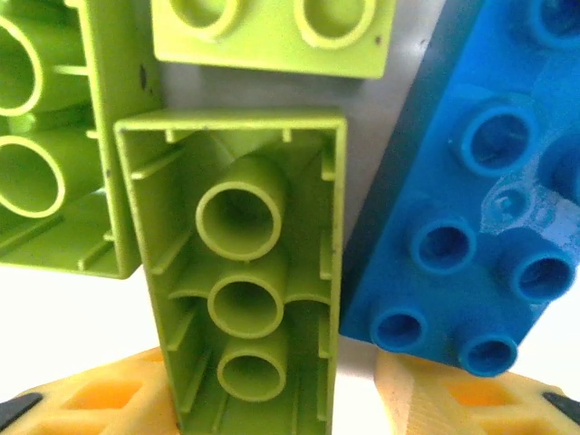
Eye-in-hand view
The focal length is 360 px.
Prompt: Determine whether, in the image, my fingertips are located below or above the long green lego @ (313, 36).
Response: below

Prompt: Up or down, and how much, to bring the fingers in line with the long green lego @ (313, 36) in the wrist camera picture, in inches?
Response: up: 2.9

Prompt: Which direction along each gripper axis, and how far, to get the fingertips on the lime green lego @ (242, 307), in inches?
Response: left: 0.4, then up: 1.1, then back: 0.6

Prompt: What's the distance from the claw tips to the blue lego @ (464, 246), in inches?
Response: 2.3

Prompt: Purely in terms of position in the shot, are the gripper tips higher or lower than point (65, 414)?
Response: higher

